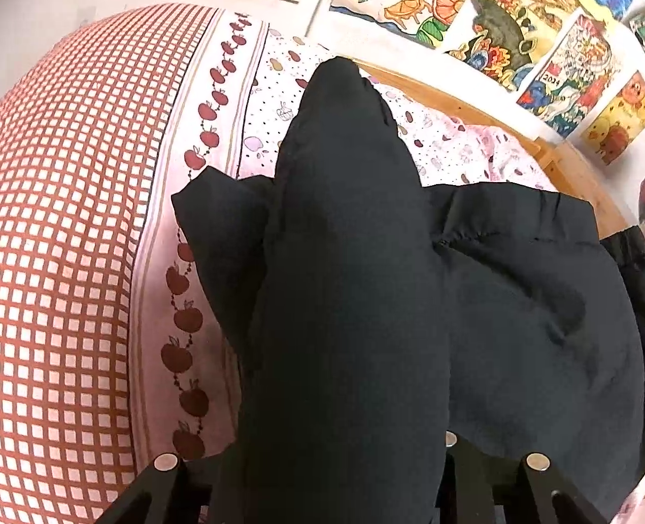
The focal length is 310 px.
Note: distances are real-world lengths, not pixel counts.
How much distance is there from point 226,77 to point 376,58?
19.06 inches

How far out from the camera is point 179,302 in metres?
0.177

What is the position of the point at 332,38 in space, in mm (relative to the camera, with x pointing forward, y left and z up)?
(561, -7, 493)

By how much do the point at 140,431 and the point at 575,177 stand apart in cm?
100.8

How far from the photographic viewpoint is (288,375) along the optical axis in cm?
6.9

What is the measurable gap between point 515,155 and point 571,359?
54.6 centimetres

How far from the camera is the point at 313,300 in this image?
3.01 inches

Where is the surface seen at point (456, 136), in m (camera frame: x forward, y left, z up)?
(0.479, -0.226, 0.225)

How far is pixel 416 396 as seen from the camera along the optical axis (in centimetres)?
6.4

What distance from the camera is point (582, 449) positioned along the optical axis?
0.109 m

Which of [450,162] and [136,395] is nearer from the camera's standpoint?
[136,395]

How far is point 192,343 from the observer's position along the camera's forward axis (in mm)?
170

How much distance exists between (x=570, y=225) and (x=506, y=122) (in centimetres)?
71.8

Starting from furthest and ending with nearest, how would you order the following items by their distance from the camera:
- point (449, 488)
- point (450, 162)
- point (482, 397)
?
point (450, 162)
point (482, 397)
point (449, 488)

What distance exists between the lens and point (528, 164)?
53.4cm

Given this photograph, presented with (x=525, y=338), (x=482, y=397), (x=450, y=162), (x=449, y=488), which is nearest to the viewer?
(x=449, y=488)

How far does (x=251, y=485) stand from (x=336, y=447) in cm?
2.3

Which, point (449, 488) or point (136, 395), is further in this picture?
point (136, 395)

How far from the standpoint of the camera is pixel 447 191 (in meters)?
0.204

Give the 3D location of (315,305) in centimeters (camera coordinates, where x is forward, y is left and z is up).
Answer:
(7.6, 0.2, -1.0)

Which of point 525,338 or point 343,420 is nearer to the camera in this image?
point 343,420

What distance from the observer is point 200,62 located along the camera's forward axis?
0.801ft

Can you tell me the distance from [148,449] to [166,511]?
0.357ft
